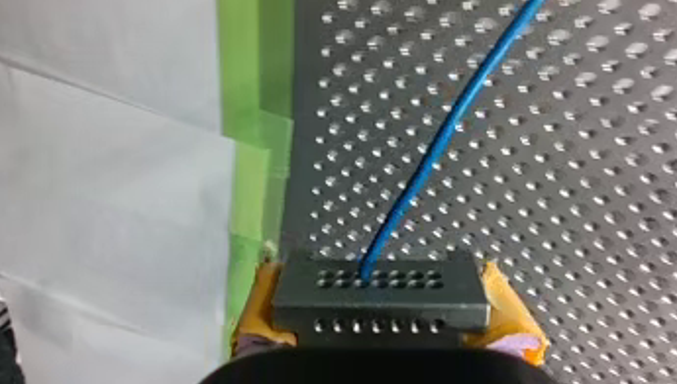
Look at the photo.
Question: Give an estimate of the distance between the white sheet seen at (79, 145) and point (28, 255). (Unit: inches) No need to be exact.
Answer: Just about 7 inches.

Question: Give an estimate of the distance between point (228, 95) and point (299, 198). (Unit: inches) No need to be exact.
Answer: Just about 3 inches.

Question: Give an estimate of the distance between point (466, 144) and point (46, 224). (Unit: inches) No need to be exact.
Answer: Just about 15 inches.

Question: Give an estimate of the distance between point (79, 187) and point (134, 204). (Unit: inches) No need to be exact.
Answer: Just about 2 inches.

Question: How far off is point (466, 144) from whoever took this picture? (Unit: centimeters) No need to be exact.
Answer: Roughly 36 centimeters.

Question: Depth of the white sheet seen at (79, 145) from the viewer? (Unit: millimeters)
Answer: It's roughly 474 millimeters from the lens.

